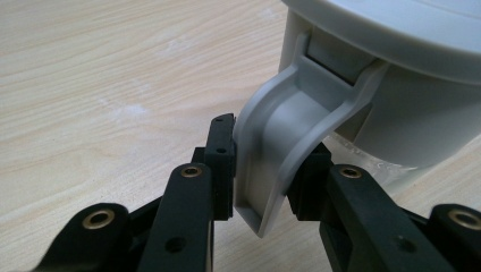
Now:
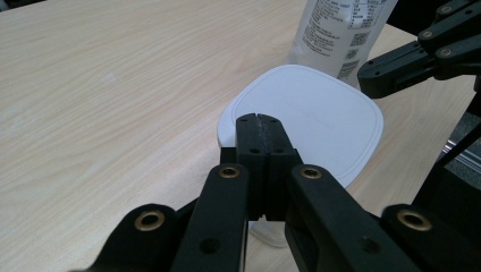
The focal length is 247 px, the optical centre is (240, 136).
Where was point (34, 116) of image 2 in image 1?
[189, 42]
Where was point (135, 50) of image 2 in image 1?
out of view
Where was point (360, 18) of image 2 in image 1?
out of view
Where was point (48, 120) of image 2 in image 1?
[203, 48]
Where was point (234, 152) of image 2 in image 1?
on the gripper
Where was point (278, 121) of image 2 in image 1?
moved
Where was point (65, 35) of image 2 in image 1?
out of view
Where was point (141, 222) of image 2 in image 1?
on the gripper
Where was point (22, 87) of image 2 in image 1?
[175, 13]
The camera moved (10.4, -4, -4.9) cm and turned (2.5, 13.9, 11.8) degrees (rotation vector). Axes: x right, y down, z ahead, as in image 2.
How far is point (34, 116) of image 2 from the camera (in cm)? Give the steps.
In image 1: (189, 42)
Lens distortion: small
Without the rotation = (189, 42) rotated by (-2.5, -13.9, -11.8) degrees = (104, 66)
Parallax in x = 104 − 34 = 70 px
Pixels from centre = 104 − 240 = -136 px
Depth = (focal length × move right − pixels from centre × move ahead) / parallax = (247 × 10.4 − (-136) × (-4.9)) / 70 = (2568.8 − 666.4) / 70 = 1902.4 / 70 = 27.2 cm
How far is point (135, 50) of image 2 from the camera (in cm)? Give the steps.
In image 1: out of view, so can't triangulate
Depth ≈ 34.7 cm
